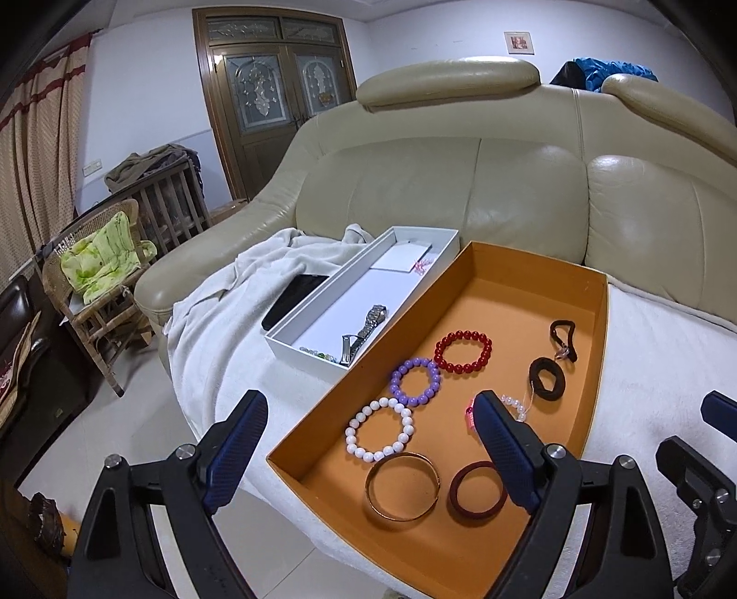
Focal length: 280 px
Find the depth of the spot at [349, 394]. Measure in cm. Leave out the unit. 24.3
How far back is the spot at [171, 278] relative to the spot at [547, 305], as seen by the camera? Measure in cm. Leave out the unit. 22.7
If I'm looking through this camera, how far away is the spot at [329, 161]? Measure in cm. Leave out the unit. 69.3
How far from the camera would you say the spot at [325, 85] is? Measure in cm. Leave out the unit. 268.3
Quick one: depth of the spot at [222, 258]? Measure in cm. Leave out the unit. 60.5
